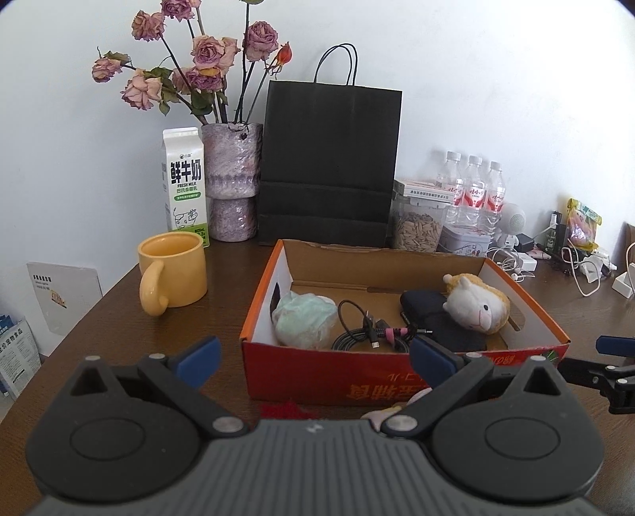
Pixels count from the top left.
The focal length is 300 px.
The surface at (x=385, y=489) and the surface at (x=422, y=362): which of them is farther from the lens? the surface at (x=422, y=362)
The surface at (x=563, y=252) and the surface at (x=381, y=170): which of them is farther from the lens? the surface at (x=563, y=252)
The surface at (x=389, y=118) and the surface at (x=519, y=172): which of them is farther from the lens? the surface at (x=519, y=172)
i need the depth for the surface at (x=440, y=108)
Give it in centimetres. roughly 57.6 centimeters
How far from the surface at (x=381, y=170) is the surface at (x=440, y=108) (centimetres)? roughly 25.5 centimeters
